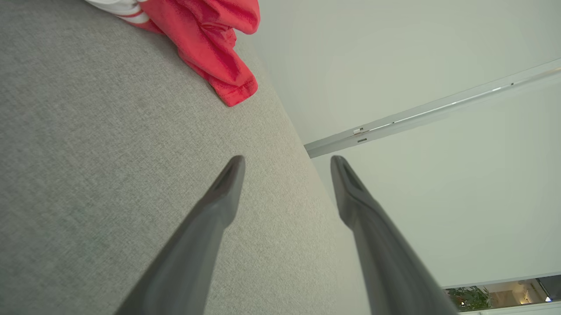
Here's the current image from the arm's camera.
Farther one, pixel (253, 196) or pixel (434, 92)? pixel (434, 92)
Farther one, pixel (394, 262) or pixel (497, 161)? pixel (497, 161)
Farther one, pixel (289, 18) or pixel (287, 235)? pixel (289, 18)
